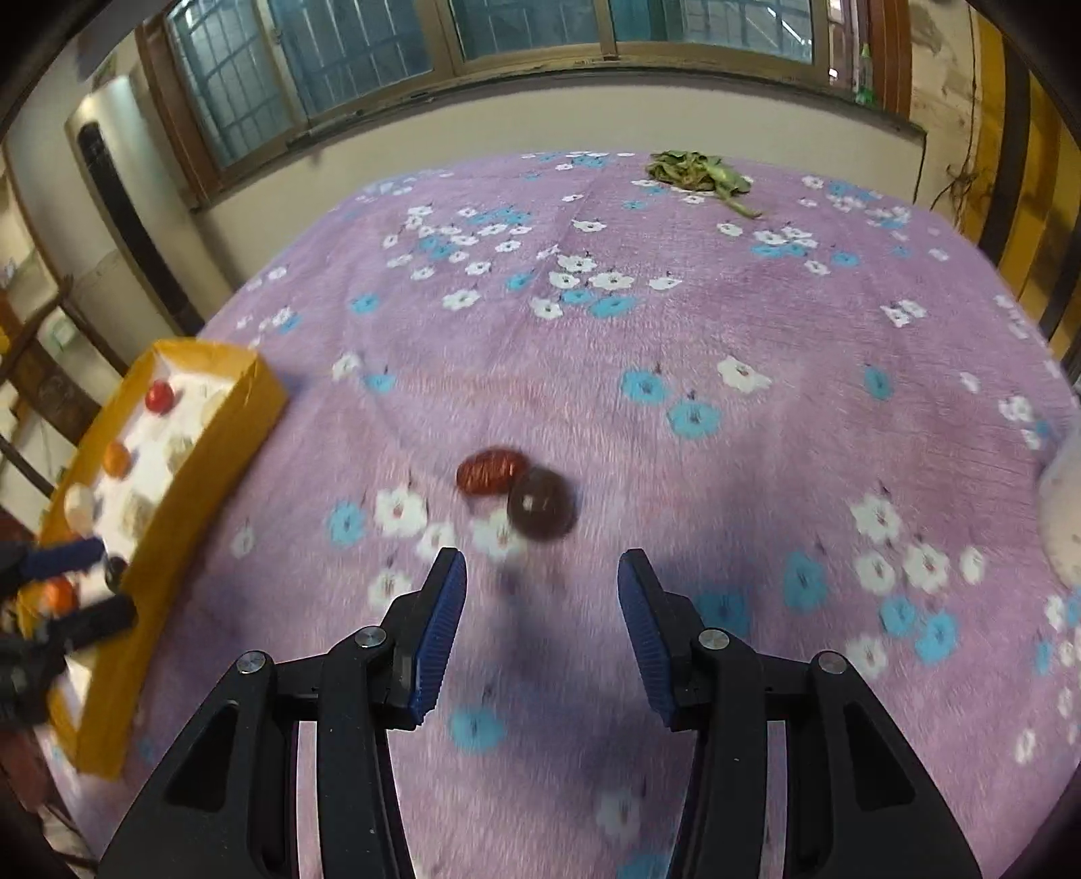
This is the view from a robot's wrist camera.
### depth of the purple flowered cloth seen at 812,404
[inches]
The purple flowered cloth seen at 812,404 sits about 6.5 in away.

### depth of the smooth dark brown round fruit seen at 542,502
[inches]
The smooth dark brown round fruit seen at 542,502 sits about 5.5 in away.

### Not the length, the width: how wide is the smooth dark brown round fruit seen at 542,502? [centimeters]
About 2.3 cm.

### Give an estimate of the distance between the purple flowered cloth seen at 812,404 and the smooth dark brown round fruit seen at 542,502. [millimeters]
Around 138 mm, point to point.

